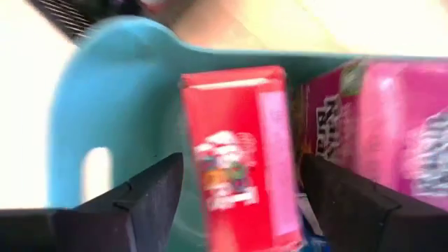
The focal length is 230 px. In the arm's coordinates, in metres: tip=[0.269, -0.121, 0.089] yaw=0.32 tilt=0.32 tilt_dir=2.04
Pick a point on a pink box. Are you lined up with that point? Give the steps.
Pink box: pixel (399, 119)
Going straight down, the gripper lands at: (244, 163)
Gap right in the image ≈ 0.056 m
Gap up in the image ≈ 0.022 m
Image right, in the arm's axes = (cos(yaw), sin(yaw)) = (cos(0.32), sin(0.32)) = (0.949, 0.315)
Image up, in the arm's axes = (-sin(yaw), cos(yaw)) = (-0.315, 0.949)
Move = gap right × image right + gap up × image up = 0.056 × (0.949, 0.315) + 0.022 × (-0.315, 0.949) = (0.046, 0.039) m
Target = tip + move = (0.269, -0.121) + (0.046, 0.039) = (0.315, -0.082) m
Length of the move = √(0.046² + 0.039²) = 0.060 m
Lined up (within 0.02 m)? 0.060 ≥ 0.02, so no
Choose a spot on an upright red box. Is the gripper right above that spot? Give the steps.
Upright red box: pixel (238, 140)
Going straight down, the gripper lands at: (244, 163)
Gap right in the image ≈ -0.004 m
Gap up in the image ≈ 0.013 m
Image right, in the arm's axes = (cos(yaw), sin(yaw)) = (cos(0.32), sin(0.32)) = (0.949, 0.315)
Image up, in the arm's axes = (-sin(yaw), cos(yaw)) = (-0.315, 0.949)
Move = gap right × image right + gap up × image up = -0.004 × (0.949, 0.315) + 0.013 × (-0.315, 0.949) = (-0.008, 0.011) m
Target = tip + move = (0.269, -0.121) + (-0.008, 0.011) = (0.261, -0.110) m
Length of the move = √((-0.008)² + 0.011²) = 0.014 m
Lined up (within 0.02 m)? 0.014 < 0.02, so yes
